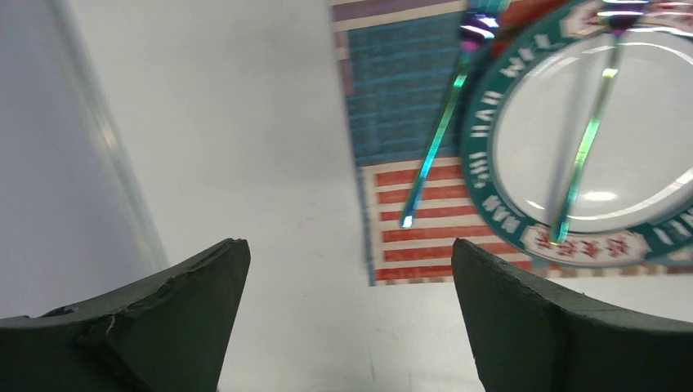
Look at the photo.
If the arm on the image's right takes whichever of the two is further right, which does it take, the iridescent utensil at column 584, row 155 or the iridescent fork at column 433, row 155?
(A) the iridescent fork
(B) the iridescent utensil
Answer: B
In Hebrew reading order, which of the iridescent fork at column 433, row 155 or the iridescent utensil at column 584, row 155 would be read first?
(A) the iridescent fork
(B) the iridescent utensil
Answer: B
